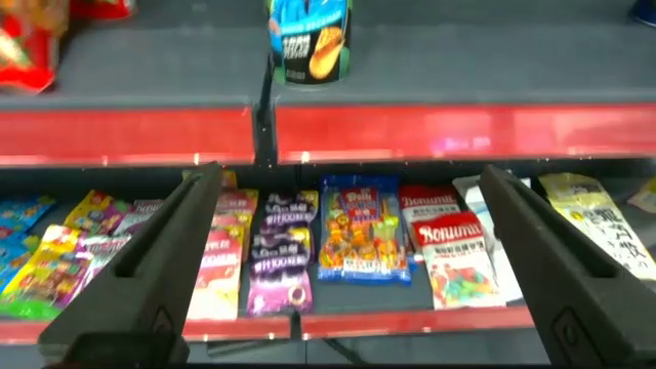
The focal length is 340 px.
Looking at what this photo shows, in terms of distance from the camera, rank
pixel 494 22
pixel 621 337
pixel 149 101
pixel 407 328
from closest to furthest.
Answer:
pixel 621 337 → pixel 149 101 → pixel 494 22 → pixel 407 328

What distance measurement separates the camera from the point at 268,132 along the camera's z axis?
26.0 cm

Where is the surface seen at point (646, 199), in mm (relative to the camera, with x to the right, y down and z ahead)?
(670, 15, 696)

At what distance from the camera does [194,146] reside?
10.14 inches

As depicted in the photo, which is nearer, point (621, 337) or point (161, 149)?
point (621, 337)

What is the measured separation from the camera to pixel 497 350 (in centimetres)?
89.4

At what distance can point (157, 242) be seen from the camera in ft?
0.298

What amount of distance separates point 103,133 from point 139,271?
0.221 metres

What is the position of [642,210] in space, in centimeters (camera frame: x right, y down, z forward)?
(67.4, 3.9, 70.9)

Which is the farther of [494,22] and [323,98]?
[494,22]

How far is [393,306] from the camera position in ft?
1.849

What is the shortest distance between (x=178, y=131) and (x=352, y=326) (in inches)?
17.21

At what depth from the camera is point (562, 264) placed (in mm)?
84

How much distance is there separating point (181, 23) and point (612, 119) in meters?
0.402

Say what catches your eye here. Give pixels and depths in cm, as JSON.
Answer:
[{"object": "green patterned can", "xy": [311, 41], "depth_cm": 23.6}]

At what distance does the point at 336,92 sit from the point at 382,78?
4.4 cm

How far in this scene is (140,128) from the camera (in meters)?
0.253

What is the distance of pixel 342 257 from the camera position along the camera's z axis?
23.16 inches
